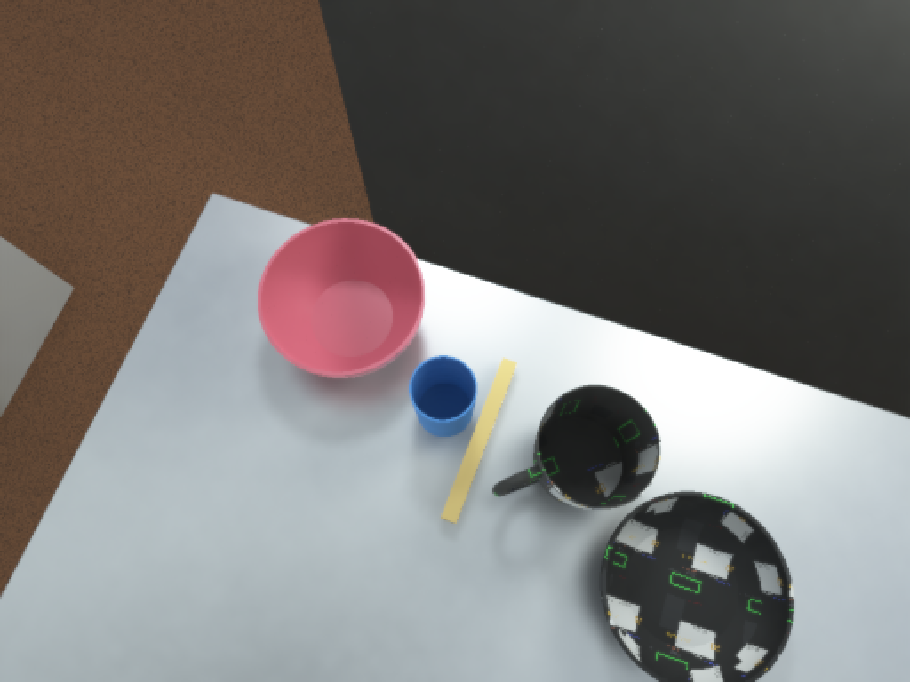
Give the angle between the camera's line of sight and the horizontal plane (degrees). Approx. 72 deg.
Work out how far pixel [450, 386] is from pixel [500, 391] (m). Approx. 0.05 metres.
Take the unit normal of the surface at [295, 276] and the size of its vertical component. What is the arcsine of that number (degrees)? Approx. 30 deg.
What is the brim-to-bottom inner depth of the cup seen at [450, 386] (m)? Approx. 0.08 metres.
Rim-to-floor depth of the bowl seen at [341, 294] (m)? Approx. 0.06 metres.
